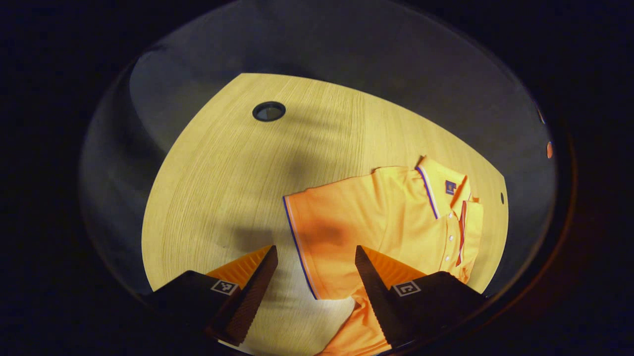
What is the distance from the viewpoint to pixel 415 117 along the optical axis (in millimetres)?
311

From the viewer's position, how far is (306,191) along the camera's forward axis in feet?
0.658

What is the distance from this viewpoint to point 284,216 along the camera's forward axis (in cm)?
18.5

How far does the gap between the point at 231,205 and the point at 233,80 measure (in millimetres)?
343

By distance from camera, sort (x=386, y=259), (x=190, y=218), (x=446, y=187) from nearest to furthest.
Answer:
(x=386, y=259)
(x=190, y=218)
(x=446, y=187)

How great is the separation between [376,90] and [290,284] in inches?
17.30

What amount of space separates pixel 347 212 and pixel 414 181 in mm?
135

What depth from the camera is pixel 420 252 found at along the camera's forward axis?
0.594ft

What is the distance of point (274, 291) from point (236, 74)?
1.677 ft

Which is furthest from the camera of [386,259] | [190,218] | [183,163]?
[183,163]

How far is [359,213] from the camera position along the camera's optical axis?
199mm

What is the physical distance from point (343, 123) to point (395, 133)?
10.8 centimetres

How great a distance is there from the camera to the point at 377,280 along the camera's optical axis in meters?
0.083

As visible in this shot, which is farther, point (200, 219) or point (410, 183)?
point (410, 183)

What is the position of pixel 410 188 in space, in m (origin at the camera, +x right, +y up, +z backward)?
(0.152, -0.014, -0.222)

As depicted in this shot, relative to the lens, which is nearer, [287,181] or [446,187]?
[287,181]

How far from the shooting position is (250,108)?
242 millimetres

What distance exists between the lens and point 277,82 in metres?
0.283

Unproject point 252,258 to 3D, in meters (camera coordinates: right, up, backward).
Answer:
(-0.056, -0.077, -0.115)

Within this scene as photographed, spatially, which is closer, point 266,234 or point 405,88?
point 266,234

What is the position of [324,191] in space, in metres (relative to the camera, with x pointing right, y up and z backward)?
(0.010, -0.015, -0.204)

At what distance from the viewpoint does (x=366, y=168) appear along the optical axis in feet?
0.749

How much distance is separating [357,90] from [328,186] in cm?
28.4
